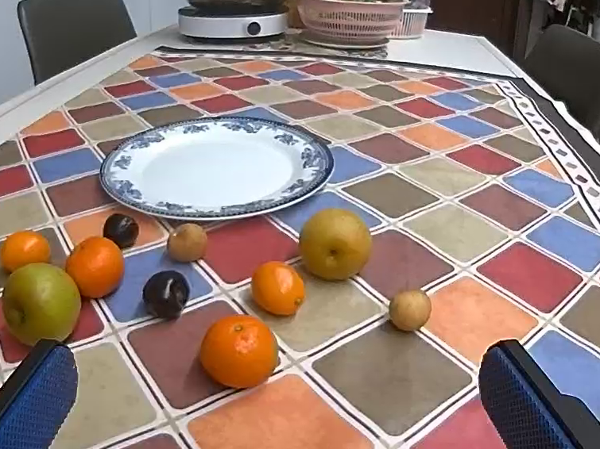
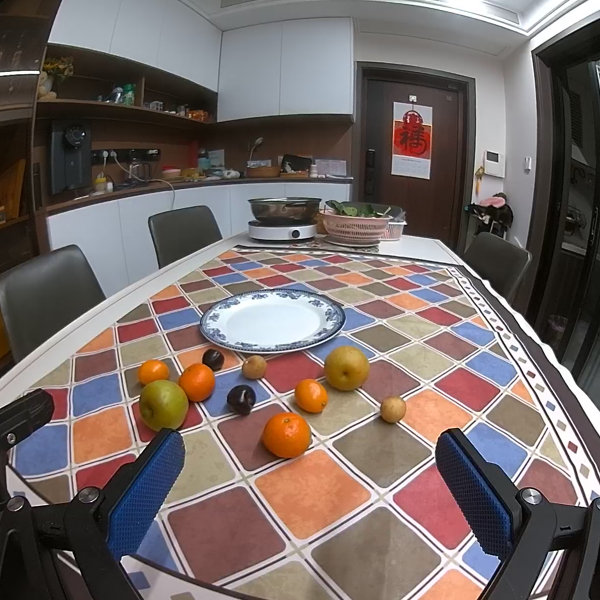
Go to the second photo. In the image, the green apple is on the left.
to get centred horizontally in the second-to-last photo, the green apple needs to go right.
